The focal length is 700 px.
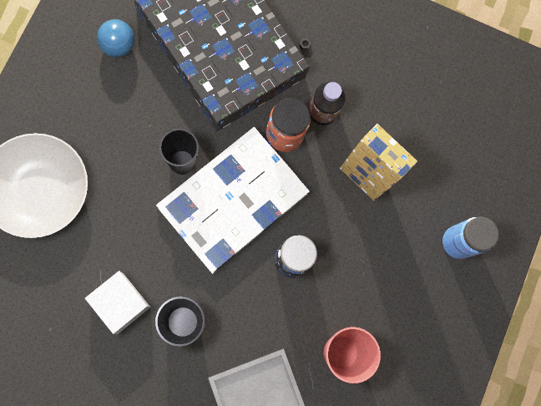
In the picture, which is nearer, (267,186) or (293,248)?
(293,248)

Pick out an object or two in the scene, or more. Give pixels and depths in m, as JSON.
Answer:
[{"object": "bowl", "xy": [32, 185], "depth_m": 1.229}, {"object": "jar", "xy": [288, 124], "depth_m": 1.172}, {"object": "box", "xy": [117, 302], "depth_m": 1.151}]

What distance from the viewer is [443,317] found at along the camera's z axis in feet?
4.090

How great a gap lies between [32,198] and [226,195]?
13.52 inches

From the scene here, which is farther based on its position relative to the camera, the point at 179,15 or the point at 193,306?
the point at 179,15

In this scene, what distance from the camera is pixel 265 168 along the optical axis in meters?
1.242

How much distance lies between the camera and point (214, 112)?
1.220 meters

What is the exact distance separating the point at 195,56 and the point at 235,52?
0.235 feet

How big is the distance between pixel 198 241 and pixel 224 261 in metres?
0.056

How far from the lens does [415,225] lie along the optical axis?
127.3cm

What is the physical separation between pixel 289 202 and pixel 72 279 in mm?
402

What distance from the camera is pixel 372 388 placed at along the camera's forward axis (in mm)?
1215

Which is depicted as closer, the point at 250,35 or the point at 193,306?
the point at 193,306

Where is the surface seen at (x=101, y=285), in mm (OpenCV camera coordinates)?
(-281, 137, 1155)

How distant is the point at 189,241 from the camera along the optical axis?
3.966 ft

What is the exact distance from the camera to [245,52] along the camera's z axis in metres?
1.245

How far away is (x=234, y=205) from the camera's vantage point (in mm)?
1226

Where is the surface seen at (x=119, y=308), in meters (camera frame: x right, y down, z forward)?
(-0.249, 0.175, 1.150)
